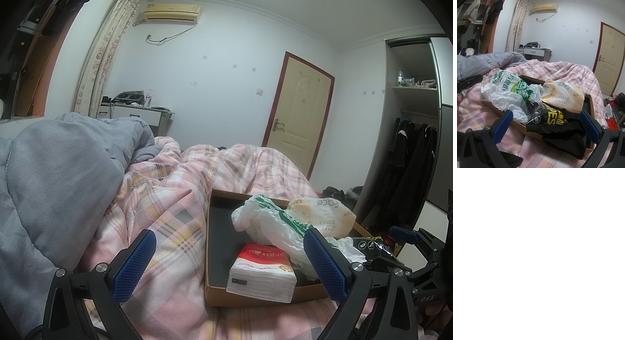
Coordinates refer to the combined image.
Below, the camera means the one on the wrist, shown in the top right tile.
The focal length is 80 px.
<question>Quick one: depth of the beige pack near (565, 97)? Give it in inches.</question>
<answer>~8.9 inches</answer>
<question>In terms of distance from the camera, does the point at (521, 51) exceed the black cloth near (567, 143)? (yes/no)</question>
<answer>yes</answer>
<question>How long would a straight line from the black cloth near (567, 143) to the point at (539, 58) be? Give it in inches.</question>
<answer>~77.2 inches</answer>
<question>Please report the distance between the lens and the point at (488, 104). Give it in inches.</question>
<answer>~7.2 inches</answer>
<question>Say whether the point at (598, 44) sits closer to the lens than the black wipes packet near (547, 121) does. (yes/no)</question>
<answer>no</answer>
